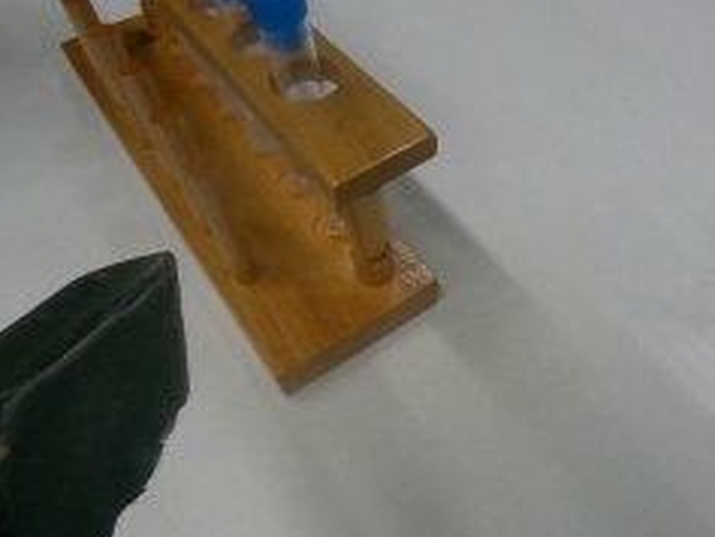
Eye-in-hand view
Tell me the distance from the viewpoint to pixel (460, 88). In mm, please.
~330 millimeters
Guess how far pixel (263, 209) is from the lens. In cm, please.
~27.1 centimeters
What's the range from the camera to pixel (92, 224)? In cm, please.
~29.7 centimeters
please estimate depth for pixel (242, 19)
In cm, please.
~22.8 centimeters
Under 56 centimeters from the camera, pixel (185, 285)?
yep
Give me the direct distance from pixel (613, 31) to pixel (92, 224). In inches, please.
~11.3 inches
